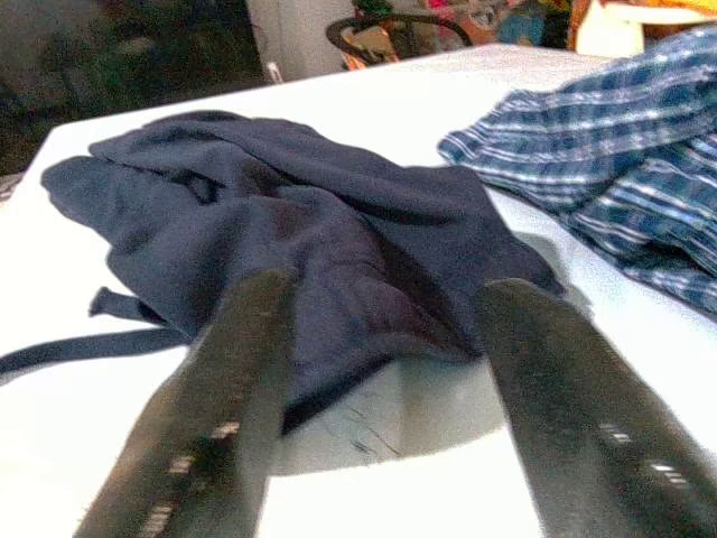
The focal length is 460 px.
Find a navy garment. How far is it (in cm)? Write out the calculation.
Location: (315, 206)
Endpoints: (98, 312), (479, 185)
Span in the image = √((479 - 98)² + (312 - 185)²) = 402 px
True span ≈ 21.8 cm
Depth = focal length × true span / span in the image = 460 × 21.8 / 402 = 24.9 cm
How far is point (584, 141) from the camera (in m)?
0.251
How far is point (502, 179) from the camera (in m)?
0.329
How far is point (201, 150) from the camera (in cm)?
30.7
